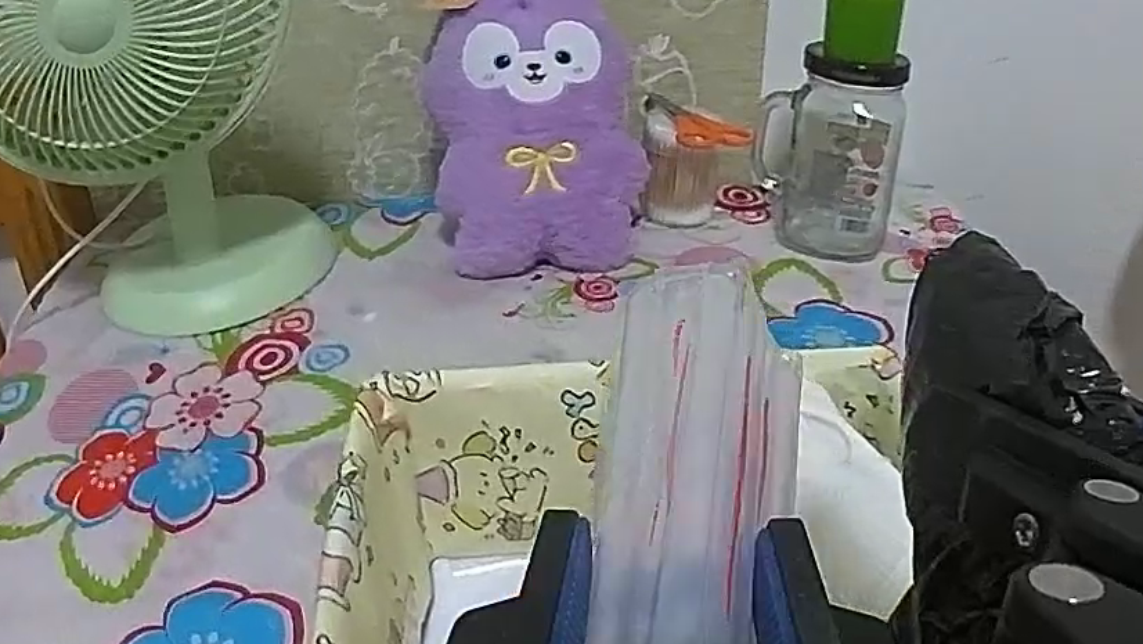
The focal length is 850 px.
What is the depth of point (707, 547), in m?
0.119
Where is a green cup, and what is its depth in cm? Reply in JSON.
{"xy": [865, 21], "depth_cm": 50.5}
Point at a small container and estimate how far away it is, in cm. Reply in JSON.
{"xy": [691, 175], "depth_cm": 59.5}
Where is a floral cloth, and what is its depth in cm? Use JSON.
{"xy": [144, 459], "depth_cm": 37.0}
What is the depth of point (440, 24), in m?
0.552
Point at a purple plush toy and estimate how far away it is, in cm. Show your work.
Location: (532, 133)
Endpoints: (440, 130), (624, 107)
Size in the image = √((624 - 440)² + (130 - 107)²) = 185 px
True size ≈ 12.0 cm
Depth = focal length × true size / size in the image = 850 × 12.0 / 185 = 55.1 cm
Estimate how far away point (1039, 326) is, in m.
0.128
